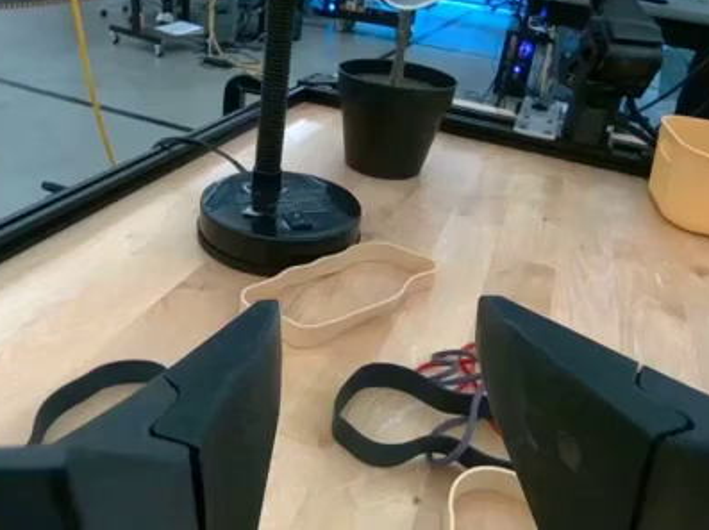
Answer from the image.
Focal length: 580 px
fingertips to the dark pot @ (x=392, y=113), forward component along the gripper's axis only? [metres] Answer in JSON.
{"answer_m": 0.443}

aim check on the dark pot, tolerance 0.05 metres
Answer in JSON.
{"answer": false}

How far left or right of the fingertips is the lamp? [metres] Answer in JSON. Use signs: + is left.
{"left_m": 0.043}

How far does the arm still need to advance before the fingertips are even with the lamp? [metres] Answer in JSON.
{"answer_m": 0.300}

